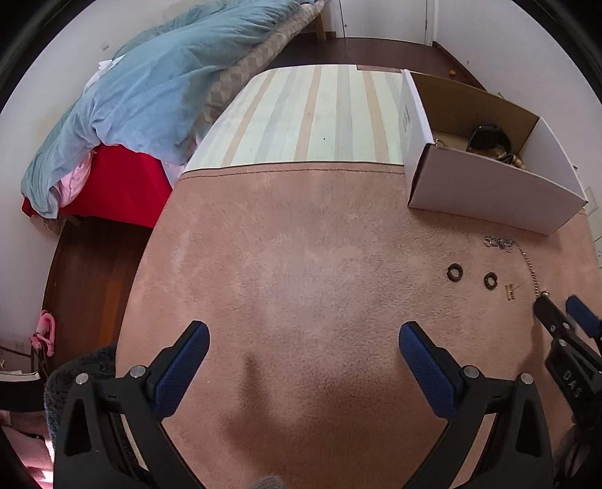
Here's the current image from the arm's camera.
camera depth of the point at (122, 371) (metres) = 0.158
the point at (395, 197) depth (from camera) (metres) = 0.181
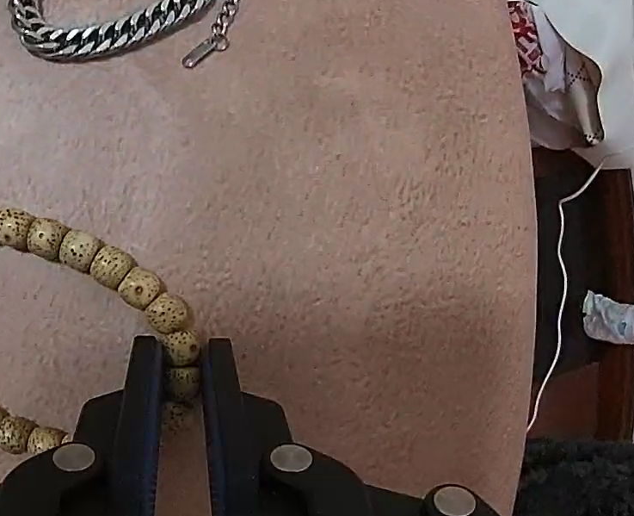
camera depth of the point at (630, 187) (metres) = 0.635
the point at (271, 494) depth (from camera) (metres) = 0.076
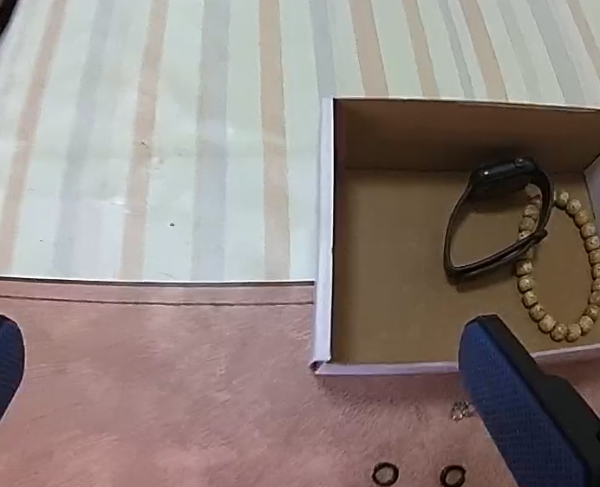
camera depth of the point at (381, 274) (metres) = 0.286
the point at (44, 289) depth (from camera) (metres) = 0.280
